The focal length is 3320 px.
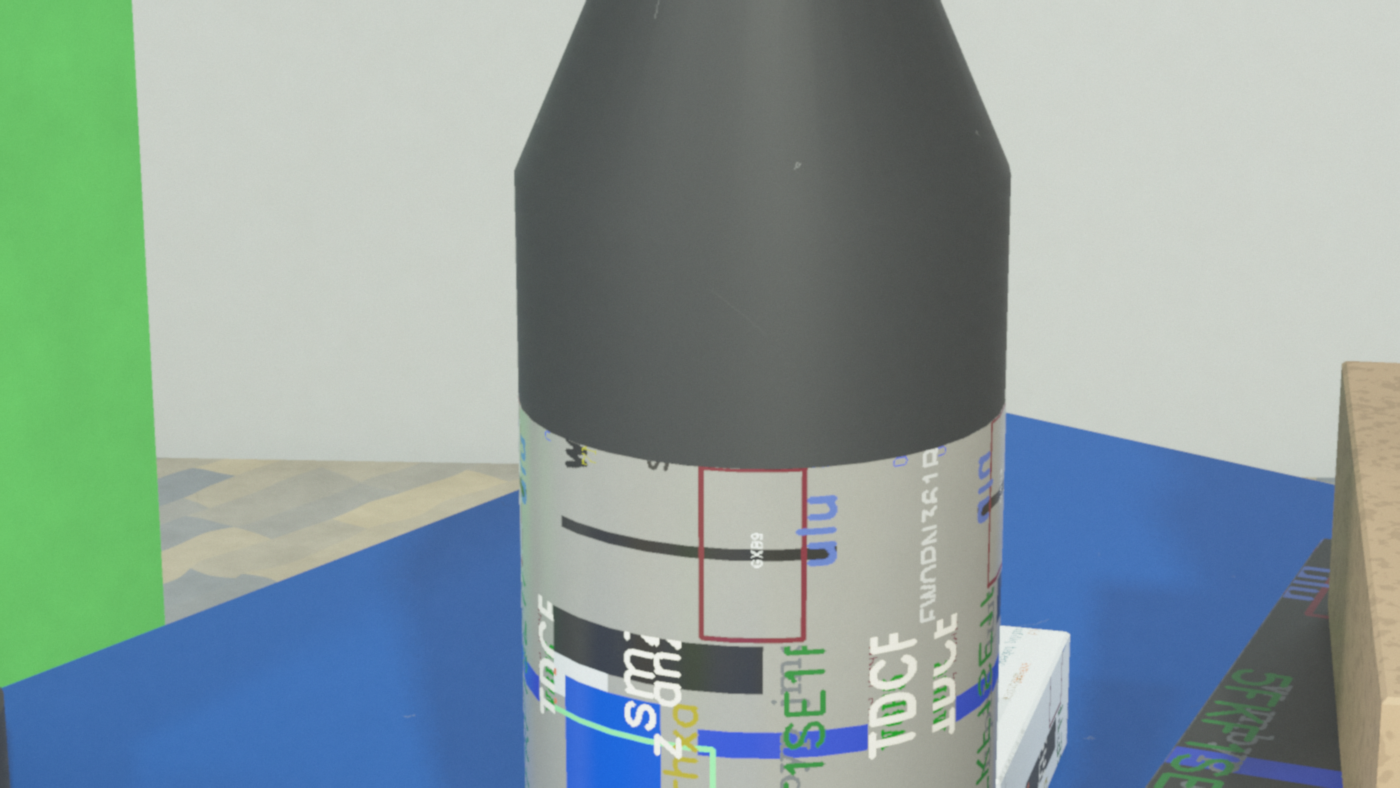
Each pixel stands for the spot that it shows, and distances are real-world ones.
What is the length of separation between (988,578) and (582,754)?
68mm

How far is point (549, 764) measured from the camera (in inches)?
20.38

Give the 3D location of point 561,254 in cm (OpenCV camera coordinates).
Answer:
(-2.0, -2.1, 48.9)

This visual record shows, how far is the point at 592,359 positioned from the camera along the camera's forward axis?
48.8 cm

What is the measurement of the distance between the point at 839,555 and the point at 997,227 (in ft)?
0.180

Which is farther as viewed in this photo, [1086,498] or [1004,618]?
[1086,498]

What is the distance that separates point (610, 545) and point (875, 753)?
5.1 cm

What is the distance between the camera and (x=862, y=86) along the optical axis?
1.567 feet

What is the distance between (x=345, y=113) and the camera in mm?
3103

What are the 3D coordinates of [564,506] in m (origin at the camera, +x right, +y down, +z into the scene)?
(-0.020, 0.017, 0.500)

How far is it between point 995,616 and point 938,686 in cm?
2.0

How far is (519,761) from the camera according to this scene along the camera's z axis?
0.756m

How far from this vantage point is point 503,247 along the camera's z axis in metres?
3.132

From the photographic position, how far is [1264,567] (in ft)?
2.880

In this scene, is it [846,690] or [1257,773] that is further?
[1257,773]

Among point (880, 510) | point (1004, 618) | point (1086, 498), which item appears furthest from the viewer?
point (1086, 498)

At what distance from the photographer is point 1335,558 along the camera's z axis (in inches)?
23.99

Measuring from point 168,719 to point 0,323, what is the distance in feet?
1.504

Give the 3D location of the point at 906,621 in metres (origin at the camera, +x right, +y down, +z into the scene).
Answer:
(0.031, 0.034, 0.497)

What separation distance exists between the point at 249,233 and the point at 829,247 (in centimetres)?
270.9

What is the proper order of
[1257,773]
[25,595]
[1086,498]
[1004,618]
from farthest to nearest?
[25,595] → [1086,498] → [1004,618] → [1257,773]

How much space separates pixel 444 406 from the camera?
3.182 m

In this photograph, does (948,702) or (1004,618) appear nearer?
(948,702)
